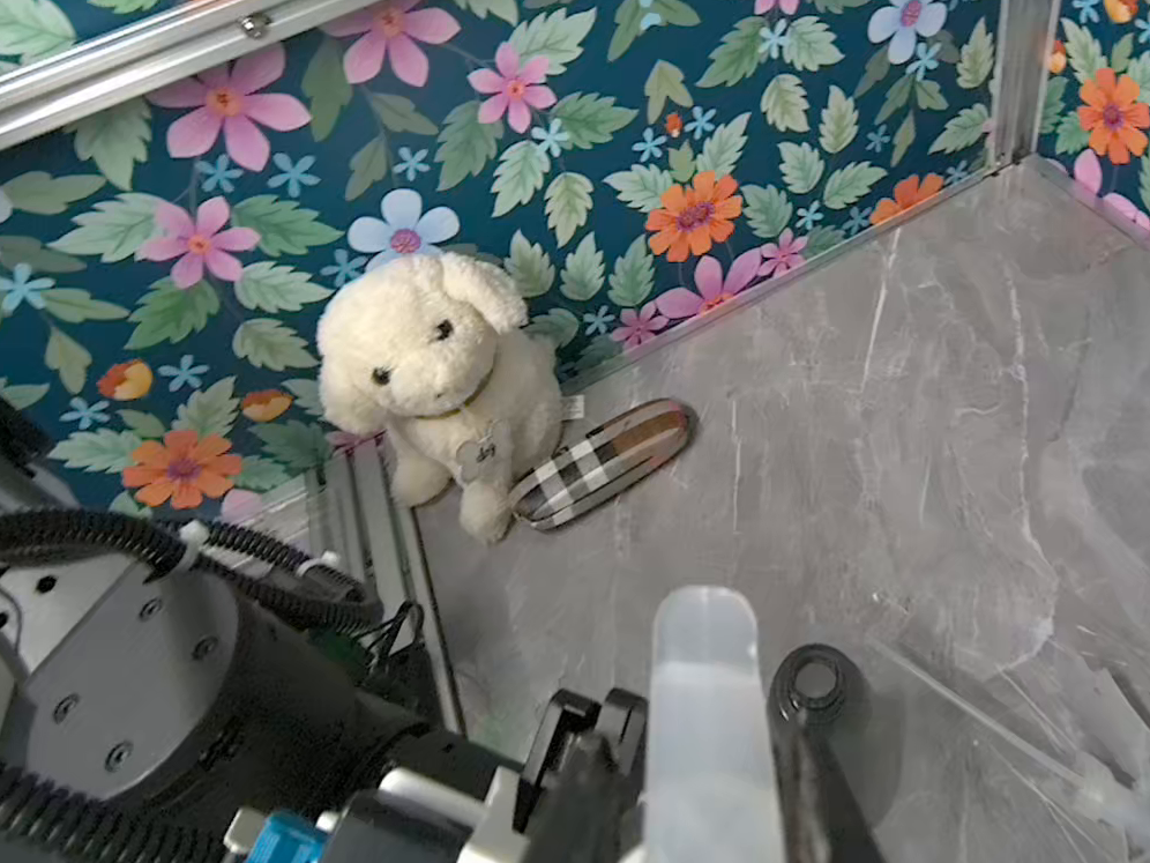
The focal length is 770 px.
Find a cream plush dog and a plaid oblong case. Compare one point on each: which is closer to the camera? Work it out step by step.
Cream plush dog: pixel (432, 382), depth ~ 56.1 cm
Plaid oblong case: pixel (598, 459), depth ~ 65.1 cm
Comparison: 56.1 < 65.1
Answer: cream plush dog
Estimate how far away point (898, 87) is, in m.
0.77
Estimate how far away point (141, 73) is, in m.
0.47
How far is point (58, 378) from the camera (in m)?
0.59
